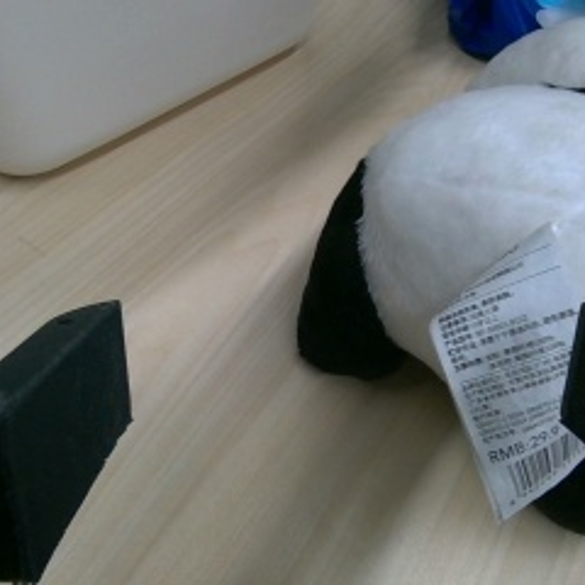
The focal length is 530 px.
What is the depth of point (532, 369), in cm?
12.6
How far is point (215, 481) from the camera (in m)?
0.203
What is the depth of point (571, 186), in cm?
13.4
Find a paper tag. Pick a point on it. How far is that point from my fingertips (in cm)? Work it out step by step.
Where the fingertips would meet: pixel (348, 323), depth ≈ 11.2 cm
Paper tag: pixel (505, 366), depth ≈ 12.7 cm
Ahead = object depth - fingertip depth = 12.7 - 11.2 = 1.5 cm
Right of the fingertips ≈ 3.9 cm
Down from the fingertips ≈ 1.1 cm
Distance = sqrt(ahead^2 + right^2 + down^2) = sqrt(1.5^2 + 3.9^2 + 1.1^2) = 4.3 cm
